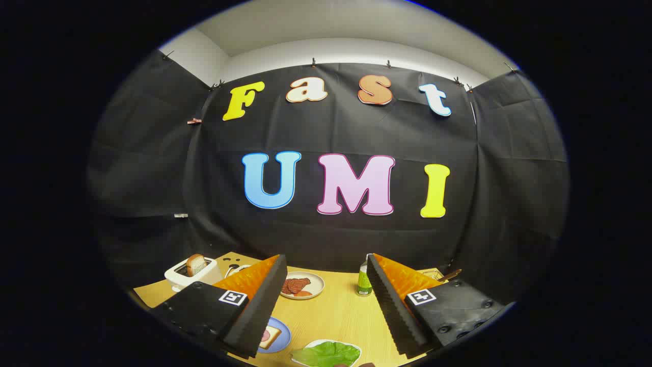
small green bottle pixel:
(363, 280)
